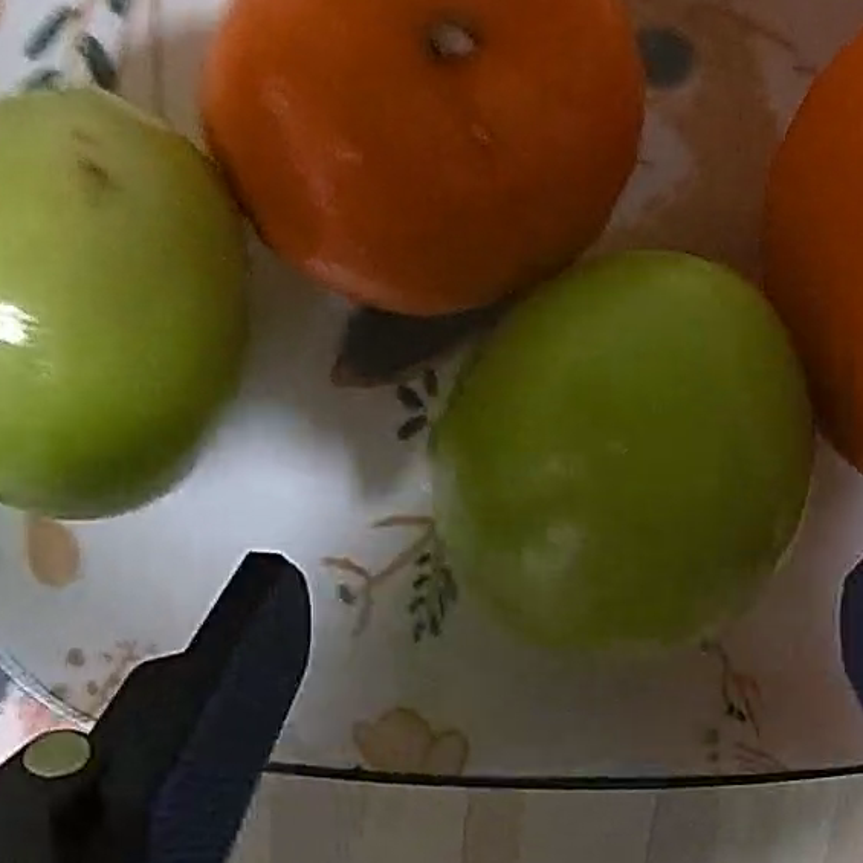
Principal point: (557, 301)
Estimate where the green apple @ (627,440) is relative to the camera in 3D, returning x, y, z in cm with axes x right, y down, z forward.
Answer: (0.7, 1.5, 11.4)
